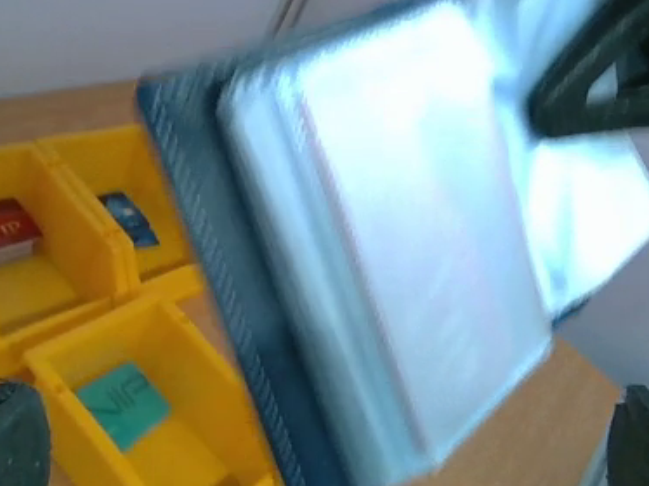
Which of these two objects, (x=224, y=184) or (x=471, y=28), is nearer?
(x=224, y=184)

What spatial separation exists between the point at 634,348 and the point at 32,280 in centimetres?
72.4

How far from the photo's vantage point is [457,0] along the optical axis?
0.153m

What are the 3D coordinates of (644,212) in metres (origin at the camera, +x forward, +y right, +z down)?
(0.206, 0.097, -0.009)

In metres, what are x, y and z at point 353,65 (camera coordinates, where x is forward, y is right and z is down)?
(0.133, 0.006, -0.035)

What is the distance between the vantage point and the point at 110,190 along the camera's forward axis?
688 mm

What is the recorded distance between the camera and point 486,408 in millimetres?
164

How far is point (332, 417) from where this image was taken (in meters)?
0.147

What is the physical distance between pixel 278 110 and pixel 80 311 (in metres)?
0.448

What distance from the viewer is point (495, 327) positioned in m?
0.164

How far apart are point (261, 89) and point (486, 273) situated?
7.1 centimetres

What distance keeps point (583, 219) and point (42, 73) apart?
27.89 inches

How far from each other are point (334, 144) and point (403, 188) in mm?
20

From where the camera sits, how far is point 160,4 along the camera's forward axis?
81.1cm

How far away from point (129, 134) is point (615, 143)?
538 millimetres

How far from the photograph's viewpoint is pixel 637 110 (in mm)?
195

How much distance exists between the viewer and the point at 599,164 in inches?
7.82

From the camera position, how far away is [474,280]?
15.9cm

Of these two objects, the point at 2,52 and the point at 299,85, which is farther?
the point at 2,52

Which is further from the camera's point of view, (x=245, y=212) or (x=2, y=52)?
(x=2, y=52)

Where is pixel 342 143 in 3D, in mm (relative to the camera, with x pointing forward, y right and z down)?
(133, 4, -20)

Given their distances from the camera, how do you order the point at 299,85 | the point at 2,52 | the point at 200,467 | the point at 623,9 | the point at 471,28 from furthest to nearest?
the point at 2,52 → the point at 200,467 → the point at 623,9 → the point at 471,28 → the point at 299,85

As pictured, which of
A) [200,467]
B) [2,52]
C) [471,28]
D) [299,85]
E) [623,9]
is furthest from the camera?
[2,52]
